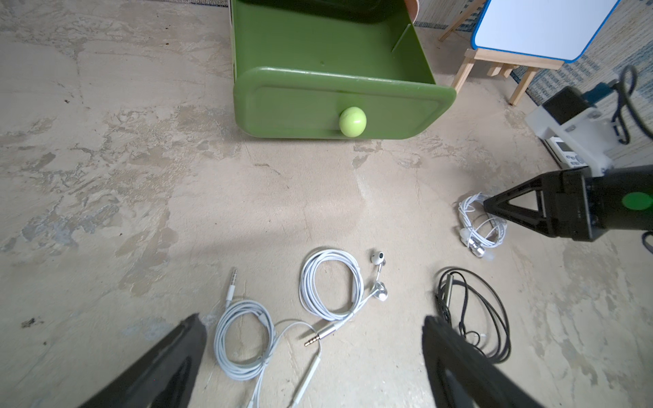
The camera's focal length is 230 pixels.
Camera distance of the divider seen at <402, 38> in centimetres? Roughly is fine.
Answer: 27 centimetres
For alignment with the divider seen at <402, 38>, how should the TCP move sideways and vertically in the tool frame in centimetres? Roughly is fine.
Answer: Right by 10 centimetres and up by 12 centimetres
